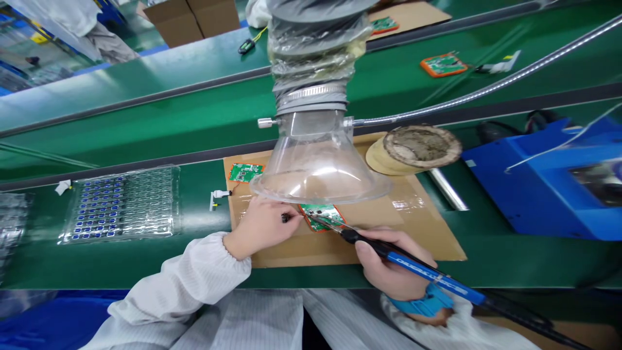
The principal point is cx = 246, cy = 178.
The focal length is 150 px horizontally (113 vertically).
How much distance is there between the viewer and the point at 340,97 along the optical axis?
0.517ft

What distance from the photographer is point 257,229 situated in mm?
235

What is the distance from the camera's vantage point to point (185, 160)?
41.1 centimetres

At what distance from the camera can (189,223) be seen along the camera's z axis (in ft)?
1.173

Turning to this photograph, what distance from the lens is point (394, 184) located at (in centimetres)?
29.1

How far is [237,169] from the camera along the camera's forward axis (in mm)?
353

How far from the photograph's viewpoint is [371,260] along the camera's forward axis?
0.191m

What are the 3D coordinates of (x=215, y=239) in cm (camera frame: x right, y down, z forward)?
(-5.1, 13.6, 25.8)

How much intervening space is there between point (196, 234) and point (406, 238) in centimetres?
35.0

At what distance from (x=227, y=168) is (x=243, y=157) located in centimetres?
5.1

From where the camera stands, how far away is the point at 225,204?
1.148 ft

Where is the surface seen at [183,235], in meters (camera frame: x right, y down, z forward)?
(-0.142, 0.173, 0.349)

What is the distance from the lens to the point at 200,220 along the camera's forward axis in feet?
1.156

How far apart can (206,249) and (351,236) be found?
0.707 feet

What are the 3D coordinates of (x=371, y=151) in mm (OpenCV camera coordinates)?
(239, -65, 294)
